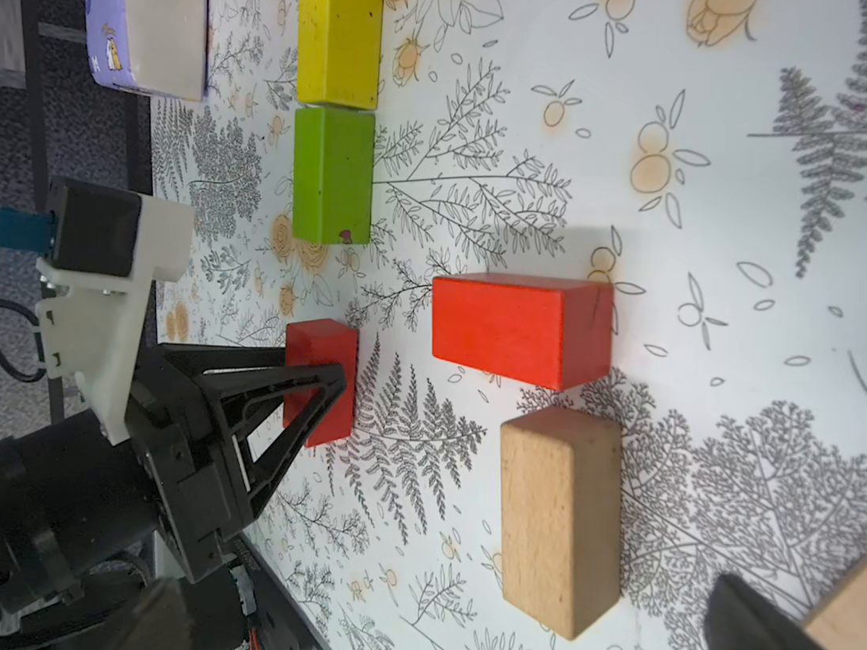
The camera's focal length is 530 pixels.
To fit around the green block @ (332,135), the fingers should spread 3.9 centimetres.
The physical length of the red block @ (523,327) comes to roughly 6.3 centimetres.
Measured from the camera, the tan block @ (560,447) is 16.3 centimetres away.
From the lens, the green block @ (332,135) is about 25.5 centimetres away.
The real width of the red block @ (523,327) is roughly 3.1 centimetres.
